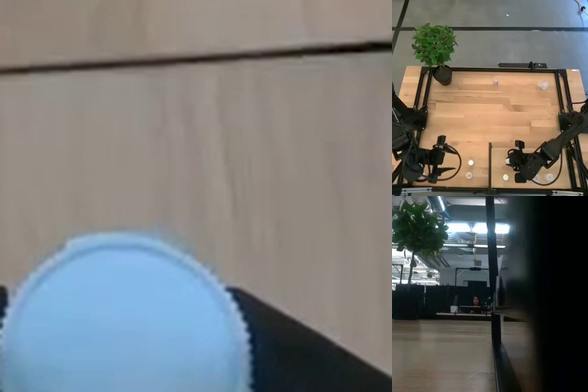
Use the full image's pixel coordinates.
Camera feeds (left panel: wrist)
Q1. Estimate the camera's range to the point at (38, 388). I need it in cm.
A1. About 8.7 centimeters.

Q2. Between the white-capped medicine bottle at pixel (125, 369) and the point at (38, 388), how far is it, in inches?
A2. Roughly 0.4 inches in a straight line.

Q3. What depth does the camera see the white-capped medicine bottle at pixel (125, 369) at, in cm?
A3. I'd estimate 8.9 centimeters.

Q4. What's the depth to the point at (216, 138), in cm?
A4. Maybe 19.5 centimeters.

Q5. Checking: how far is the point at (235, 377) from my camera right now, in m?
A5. 0.091 meters from the camera.

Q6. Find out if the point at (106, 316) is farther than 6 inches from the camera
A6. No.

